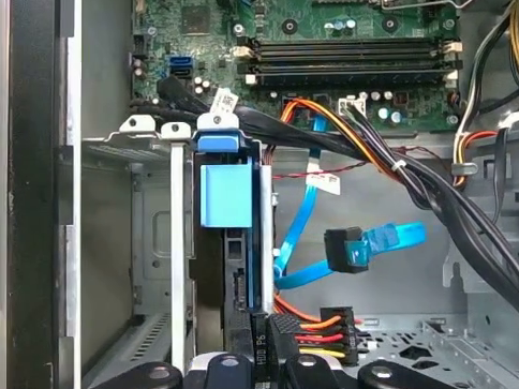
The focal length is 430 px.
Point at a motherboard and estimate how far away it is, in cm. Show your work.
Position in the image: (258, 4)
Endpoints: (133, 21), (457, 21)
Size in the image = 457 - 133 = 324 px
True size ≈ 24.4 cm
Distance = focal length · true size / size in the image = 430 · 24.4 / 324 = 32.4 cm
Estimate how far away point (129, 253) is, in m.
0.32
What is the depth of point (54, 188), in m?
0.17
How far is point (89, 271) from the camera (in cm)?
23.4
